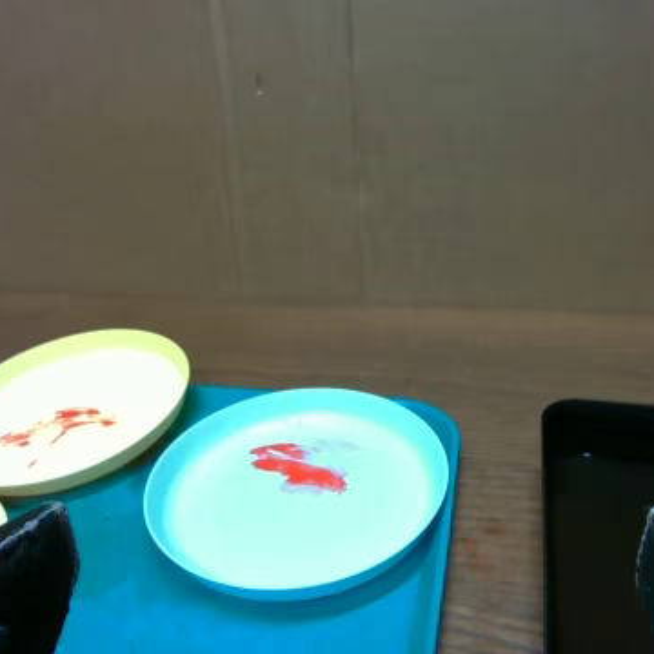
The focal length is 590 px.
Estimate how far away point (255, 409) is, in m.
0.442
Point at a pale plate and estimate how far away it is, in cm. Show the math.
Location: (297, 487)
Opposite edges: (146, 520), (447, 469)
Span in the image = √((447 - 146)² + (520 - 469)²) = 305 px
Actual span ≈ 18.2 cm
Depth = focal length · actual span / span in the image = 590 · 18.2 / 305 = 35.2 cm
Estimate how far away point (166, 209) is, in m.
0.683
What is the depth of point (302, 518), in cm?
35.2
